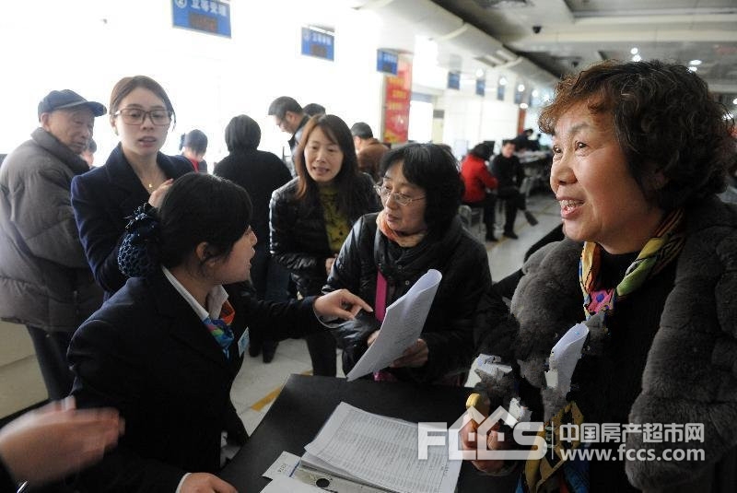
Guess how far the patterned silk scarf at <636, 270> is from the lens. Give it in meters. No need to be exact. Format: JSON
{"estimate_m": 0.88}
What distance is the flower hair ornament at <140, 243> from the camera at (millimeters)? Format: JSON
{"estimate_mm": 1093}
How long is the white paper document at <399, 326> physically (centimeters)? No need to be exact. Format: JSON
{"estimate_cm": 28}
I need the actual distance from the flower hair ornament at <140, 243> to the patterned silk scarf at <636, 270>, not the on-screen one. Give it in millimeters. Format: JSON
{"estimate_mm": 873}
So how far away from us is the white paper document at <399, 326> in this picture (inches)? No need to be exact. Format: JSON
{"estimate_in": 45}
